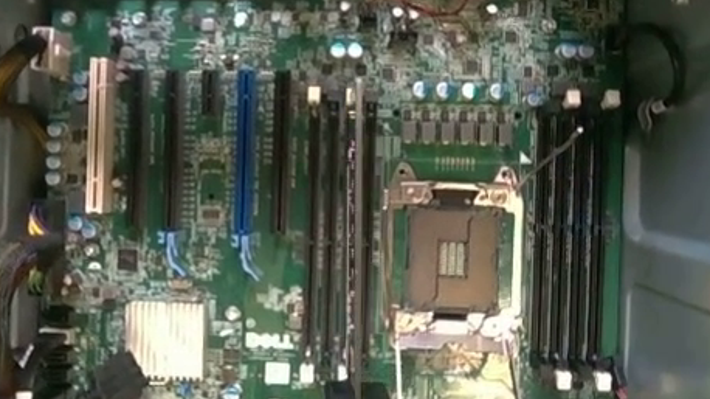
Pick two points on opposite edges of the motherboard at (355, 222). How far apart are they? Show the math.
Actual span ≈ 30.7 cm
Opposite edges: (66, 232), (619, 213)
Span in pixels = sqrt((619 - 66)^2 + (232 - 213)^2) = 553 px
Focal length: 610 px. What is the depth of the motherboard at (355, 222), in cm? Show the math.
Distance from the camera = focal length * actual span / span in pixels = 610 * 30.7 / 553 = 33.9 cm
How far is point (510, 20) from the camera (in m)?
0.34
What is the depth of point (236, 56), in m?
0.35
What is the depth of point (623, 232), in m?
0.33
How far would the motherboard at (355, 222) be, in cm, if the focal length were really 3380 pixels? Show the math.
Distance from the camera = focal length * actual span / span in pixels = 3380 * 30.7 / 553 = 187.6 cm
